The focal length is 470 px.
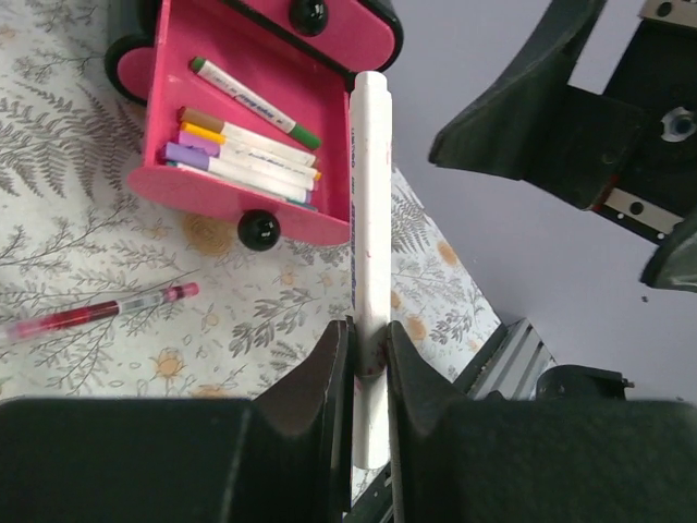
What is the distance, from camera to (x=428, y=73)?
2.290 feet

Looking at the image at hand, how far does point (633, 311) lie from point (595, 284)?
0.061 metres

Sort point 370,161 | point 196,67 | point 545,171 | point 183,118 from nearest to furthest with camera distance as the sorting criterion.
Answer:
point 370,161 → point 545,171 → point 183,118 → point 196,67

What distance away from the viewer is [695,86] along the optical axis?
188 mm

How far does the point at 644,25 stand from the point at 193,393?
31.7 centimetres

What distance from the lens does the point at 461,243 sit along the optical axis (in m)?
0.712

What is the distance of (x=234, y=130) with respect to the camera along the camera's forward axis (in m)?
0.362

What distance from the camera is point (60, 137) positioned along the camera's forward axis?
338 mm

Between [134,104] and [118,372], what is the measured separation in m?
0.235

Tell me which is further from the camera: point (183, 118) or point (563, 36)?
point (183, 118)

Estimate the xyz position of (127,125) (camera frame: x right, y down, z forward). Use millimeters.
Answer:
(-176, -109, 385)

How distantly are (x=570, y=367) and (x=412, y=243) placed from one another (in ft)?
0.849

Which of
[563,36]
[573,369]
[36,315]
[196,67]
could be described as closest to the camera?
[563,36]

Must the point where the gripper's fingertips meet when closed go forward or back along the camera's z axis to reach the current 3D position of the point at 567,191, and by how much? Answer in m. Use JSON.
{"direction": "forward", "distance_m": 0.071}

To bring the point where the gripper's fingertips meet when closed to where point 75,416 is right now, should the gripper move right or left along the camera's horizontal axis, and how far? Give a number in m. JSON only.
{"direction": "left", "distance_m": 0.026}

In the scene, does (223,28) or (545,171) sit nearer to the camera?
(545,171)

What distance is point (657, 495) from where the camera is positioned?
0.094 ft

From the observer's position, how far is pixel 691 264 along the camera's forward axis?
0.131m

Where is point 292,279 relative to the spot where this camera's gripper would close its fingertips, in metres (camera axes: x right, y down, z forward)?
(-0.056, -0.004, 0.270)

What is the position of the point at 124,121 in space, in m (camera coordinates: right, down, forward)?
(-0.179, -0.112, 0.385)

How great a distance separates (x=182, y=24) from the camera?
0.362 metres

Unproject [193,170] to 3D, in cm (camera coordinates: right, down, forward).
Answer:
(-10.3, -6.1, 32.0)

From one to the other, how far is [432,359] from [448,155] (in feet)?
1.134

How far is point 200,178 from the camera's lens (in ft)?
0.978

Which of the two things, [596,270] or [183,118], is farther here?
[596,270]

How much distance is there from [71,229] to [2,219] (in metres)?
0.035

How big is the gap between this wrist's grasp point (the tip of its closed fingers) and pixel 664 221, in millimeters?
143
